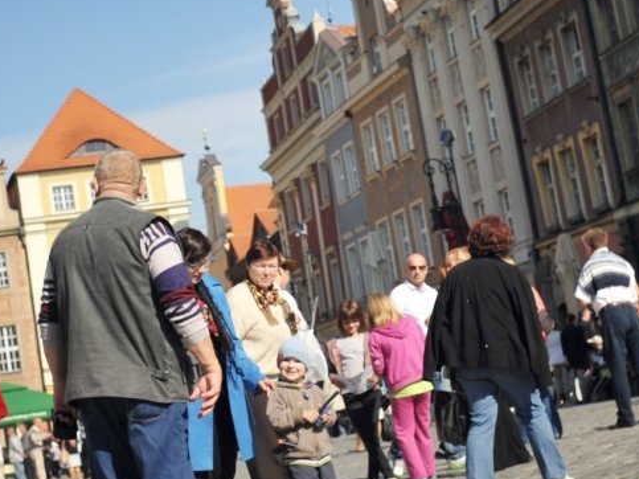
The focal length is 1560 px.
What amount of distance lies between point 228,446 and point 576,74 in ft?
120

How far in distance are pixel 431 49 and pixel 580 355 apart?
110ft

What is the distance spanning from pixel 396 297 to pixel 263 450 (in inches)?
217

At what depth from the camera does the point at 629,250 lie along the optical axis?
40.8 m

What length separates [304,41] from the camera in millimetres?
74174

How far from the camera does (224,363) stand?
26.8ft

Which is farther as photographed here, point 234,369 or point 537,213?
point 537,213

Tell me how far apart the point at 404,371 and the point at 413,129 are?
46.5 metres

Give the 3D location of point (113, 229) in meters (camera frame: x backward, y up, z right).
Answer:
(-6.91, 0.04, -0.92)

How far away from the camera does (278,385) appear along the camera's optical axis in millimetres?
8722

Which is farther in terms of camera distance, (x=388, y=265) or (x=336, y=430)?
(x=388, y=265)

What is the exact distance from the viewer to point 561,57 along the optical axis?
44425mm

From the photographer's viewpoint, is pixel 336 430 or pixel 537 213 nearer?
pixel 336 430

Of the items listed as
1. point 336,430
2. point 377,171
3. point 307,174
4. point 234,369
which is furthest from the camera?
point 307,174

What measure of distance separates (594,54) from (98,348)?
120 feet

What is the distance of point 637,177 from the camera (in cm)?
4012

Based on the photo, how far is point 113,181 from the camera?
7.24m

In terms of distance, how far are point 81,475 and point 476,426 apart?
3260 centimetres

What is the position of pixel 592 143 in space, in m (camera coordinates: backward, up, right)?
(-43.25, 2.66, 7.56)

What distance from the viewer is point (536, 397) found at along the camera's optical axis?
10322mm

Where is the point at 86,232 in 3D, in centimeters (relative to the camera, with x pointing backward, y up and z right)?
(-695, 3, -104)

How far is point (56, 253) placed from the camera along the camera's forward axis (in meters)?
7.16

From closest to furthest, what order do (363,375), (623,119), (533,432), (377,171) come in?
(533,432)
(363,375)
(623,119)
(377,171)
